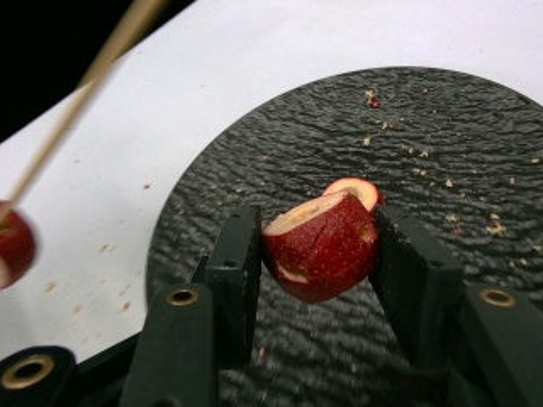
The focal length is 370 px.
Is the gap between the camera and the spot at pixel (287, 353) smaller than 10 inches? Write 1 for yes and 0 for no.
1
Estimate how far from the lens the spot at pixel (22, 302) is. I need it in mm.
In this image, the depth of the spot at pixel (22, 302) is roughly 251 millimeters.
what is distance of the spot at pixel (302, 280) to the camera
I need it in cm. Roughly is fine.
Along the camera's viewing axis, the spot at pixel (302, 280) is 9 centimeters out.
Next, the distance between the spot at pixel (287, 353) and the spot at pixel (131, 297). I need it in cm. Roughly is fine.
The straight-line distance between the spot at pixel (287, 353) and the spot at pixel (131, 297) is 11 centimeters.
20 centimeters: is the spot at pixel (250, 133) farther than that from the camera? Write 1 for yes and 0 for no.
1
